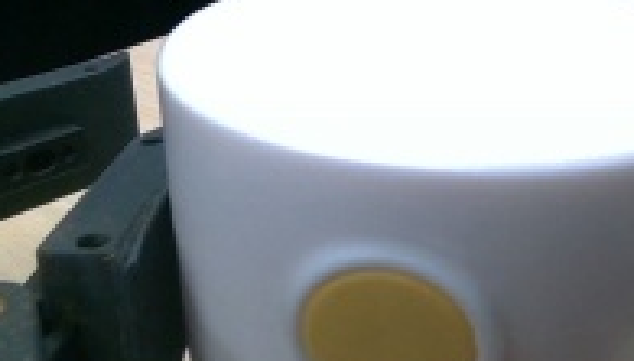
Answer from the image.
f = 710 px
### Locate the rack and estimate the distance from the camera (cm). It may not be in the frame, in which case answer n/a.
n/a

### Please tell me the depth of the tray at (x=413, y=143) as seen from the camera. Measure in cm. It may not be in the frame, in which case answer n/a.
n/a

### Find the smooth white cap and give the pixel. It may not be in the frame, in which case answer n/a.
(x=460, y=206)

